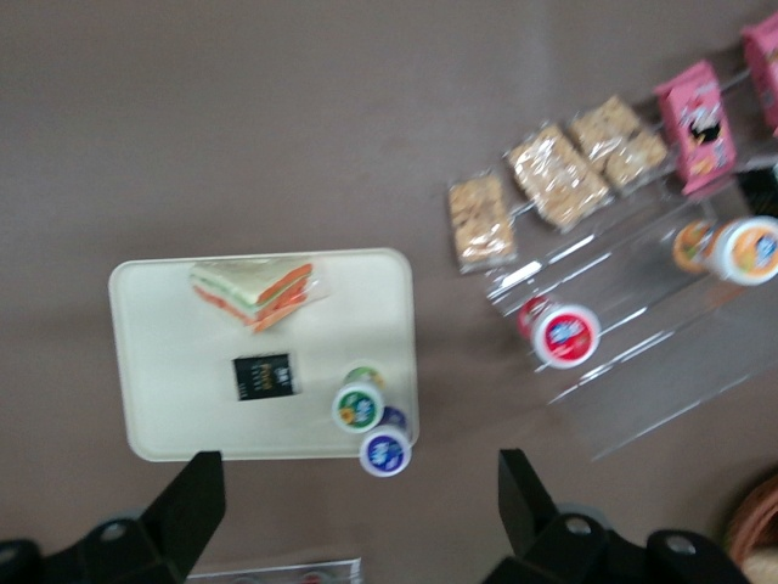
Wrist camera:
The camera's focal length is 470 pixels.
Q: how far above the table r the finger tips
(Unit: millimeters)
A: 435 mm
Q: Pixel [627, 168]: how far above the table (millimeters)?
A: 57 mm
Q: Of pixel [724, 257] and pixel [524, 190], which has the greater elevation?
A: Pixel [724, 257]
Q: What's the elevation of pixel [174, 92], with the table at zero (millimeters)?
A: 0 mm
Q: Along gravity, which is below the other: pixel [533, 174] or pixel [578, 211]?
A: Pixel [533, 174]
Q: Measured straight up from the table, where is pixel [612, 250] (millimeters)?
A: 0 mm
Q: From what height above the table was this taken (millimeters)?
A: 581 mm
